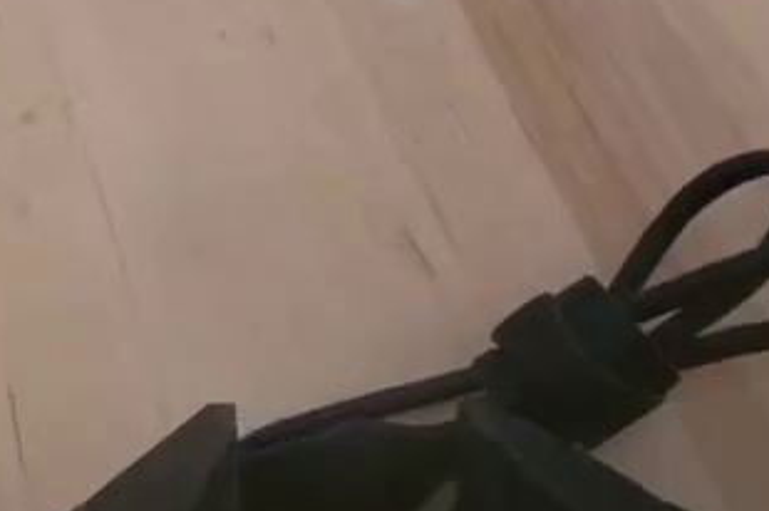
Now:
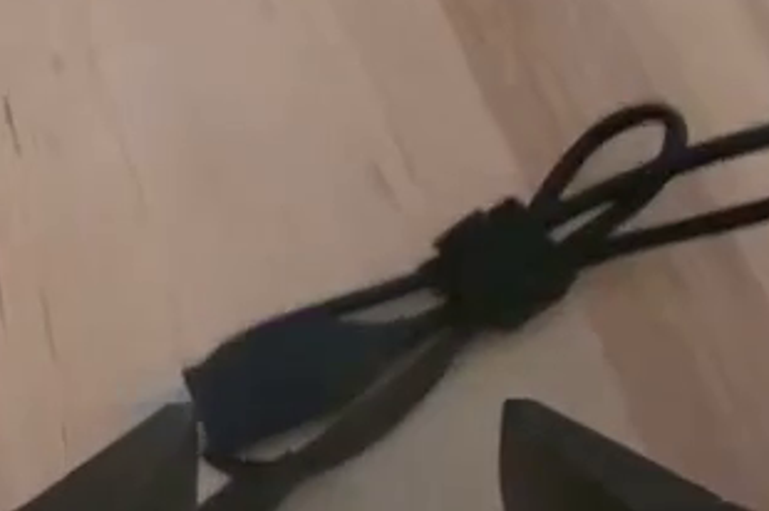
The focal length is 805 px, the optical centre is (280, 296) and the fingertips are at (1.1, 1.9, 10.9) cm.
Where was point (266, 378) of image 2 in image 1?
[299, 488]
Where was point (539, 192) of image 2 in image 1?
[622, 269]
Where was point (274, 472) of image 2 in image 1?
out of view
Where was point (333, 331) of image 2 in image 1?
[377, 432]
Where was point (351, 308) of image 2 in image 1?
[394, 410]
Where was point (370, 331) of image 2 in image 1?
[420, 434]
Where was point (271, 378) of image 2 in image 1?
[302, 492]
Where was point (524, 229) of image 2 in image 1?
[605, 318]
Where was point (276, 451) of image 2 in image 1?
out of view
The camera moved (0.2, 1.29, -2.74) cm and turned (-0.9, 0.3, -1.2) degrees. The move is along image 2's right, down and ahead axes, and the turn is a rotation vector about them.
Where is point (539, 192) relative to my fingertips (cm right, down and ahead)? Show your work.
Match in image 1: (622, 269)
Lens distortion: small
Without the rotation = (622, 269) rotated by (0.9, -0.3, 1.2) degrees = (618, 264)
Parallax in x = 618 - 539 = 79 px
Pixels from centre = 618 - 280 = 338 px
Depth = (focal length * move right - pixels from centre * move ahead) / parallax = (805 * 0.2 - 338 * (-2.74)) / 79 = (161 - (-926.12)) / 79 = 1087.12 / 79 = 13.8 cm
Right of the camera = (x - centre x) * depth / focal length = (539 - 280) * 13.8 / 805 = 4.4 cm
Down from the camera = (y - centre y) * depth / focal length = (192 - 296) * 13.8 / 805 = -1.8 cm
From the fingertips = (right, down, depth) - fingertips = (4.4, -1.8, 13.8) - (1.1, 1.9, 10.9) = (3.3, -3.7, 2.9) cm
Between the fingers? no
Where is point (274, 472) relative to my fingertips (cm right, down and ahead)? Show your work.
Match in image 1: out of view, so can't triangulate
Depth by eye ~ 13.7 cm
Right of the camera = (x - centre x) * depth / focal length = (274 - 280) * 13.7 / 805 = -0.1 cm
Down from the camera = (y - centre y) * depth / focal length = (472 - 296) * 13.7 / 805 = 3.0 cm
From the fingertips = (right, down, depth) - fingertips = (-0.1, 3.0, 13.7) - (1.1, 1.9, 10.9) = (-1.2, 1.1, 2.8) cm
Between the fingers? no
